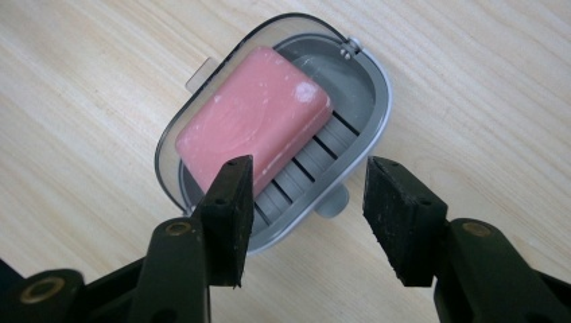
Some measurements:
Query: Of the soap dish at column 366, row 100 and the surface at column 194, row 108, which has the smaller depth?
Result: The soap dish at column 366, row 100.
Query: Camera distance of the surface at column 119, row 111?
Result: 21.1 centimetres.
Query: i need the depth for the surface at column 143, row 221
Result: 21.8 centimetres.
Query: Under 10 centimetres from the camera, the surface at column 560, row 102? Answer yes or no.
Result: No.
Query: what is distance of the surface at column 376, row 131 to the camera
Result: 15.7 centimetres.
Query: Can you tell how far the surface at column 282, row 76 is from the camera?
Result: 15.9 centimetres.
